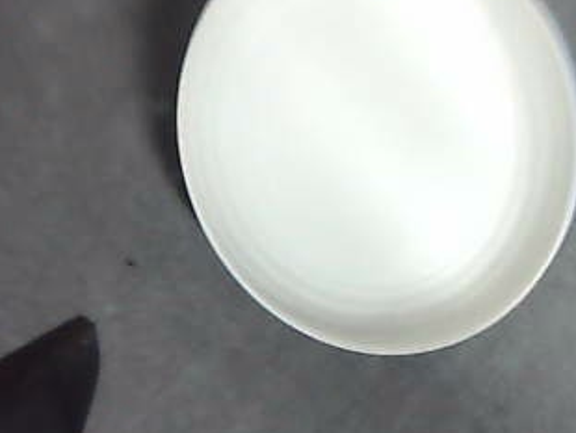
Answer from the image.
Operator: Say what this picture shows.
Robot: A round white dish sits on a dark grey surface, with a dark pointed shape in the bottom left corner.
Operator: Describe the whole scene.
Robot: A smooth white dish with a raised rim rests on a mottled grey surface, cut off by the top of the picture, and nothing can be seen in it. A dark, pointed shape, probably part of the gripper, reaches in from the bottom left corner. There is also a tiny dark speck on the surface to the left of the dish.
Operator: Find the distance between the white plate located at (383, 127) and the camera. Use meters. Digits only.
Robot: 0.40
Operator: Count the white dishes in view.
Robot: There is one white dish.
